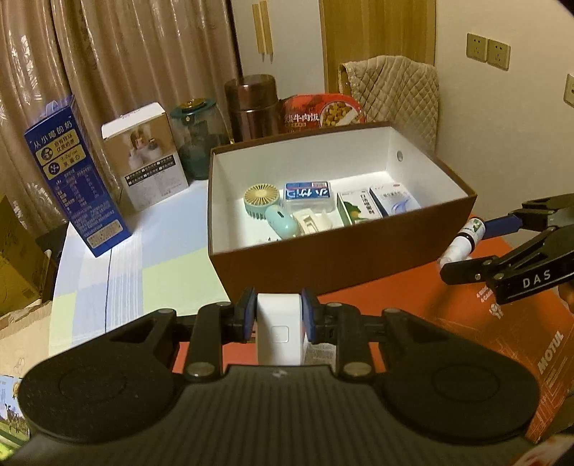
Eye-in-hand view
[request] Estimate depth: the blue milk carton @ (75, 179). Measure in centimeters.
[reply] About 33.7cm from the camera.
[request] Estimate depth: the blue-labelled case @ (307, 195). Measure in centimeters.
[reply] About 44.4cm from the camera.
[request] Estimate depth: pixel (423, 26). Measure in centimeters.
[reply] About 61.8cm from the camera.
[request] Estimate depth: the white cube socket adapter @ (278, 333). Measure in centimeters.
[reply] About 12.4cm from the camera.
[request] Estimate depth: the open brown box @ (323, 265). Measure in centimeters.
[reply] About 29.8cm from the camera.
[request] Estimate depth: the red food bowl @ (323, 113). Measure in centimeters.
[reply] About 57.7cm from the camera.
